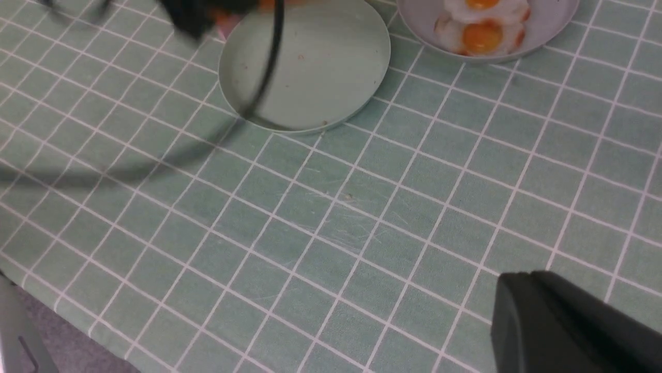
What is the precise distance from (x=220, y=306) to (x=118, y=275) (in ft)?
0.365

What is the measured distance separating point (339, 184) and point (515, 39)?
9.09 inches

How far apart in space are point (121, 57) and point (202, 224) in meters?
0.257

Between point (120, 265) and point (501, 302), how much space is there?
1.431ft

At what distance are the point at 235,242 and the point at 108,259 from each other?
0.424 feet

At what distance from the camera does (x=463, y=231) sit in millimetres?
415

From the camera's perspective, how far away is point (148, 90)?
54.0 centimetres

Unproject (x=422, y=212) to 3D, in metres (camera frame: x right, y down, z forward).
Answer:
(0.075, 0.016, 0.428)

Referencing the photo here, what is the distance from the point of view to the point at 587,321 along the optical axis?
0.293 feet

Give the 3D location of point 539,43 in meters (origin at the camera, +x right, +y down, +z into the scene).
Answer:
(0.194, -0.148, 0.461)

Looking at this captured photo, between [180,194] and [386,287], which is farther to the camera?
[180,194]

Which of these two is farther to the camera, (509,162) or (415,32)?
(415,32)

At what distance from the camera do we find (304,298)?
0.414m

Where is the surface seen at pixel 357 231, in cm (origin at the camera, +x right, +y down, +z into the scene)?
(1.5, 3.4, 43.1)

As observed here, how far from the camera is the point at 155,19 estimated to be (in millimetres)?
586

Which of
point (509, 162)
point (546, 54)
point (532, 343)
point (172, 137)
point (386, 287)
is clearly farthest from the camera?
point (172, 137)

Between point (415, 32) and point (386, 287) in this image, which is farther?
point (415, 32)

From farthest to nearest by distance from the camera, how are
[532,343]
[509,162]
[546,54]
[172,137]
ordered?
[172,137], [546,54], [509,162], [532,343]

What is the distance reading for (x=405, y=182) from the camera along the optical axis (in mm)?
443

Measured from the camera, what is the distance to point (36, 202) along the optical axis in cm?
50.2

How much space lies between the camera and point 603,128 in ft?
1.423

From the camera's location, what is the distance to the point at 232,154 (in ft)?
1.598

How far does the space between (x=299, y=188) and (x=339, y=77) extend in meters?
0.130
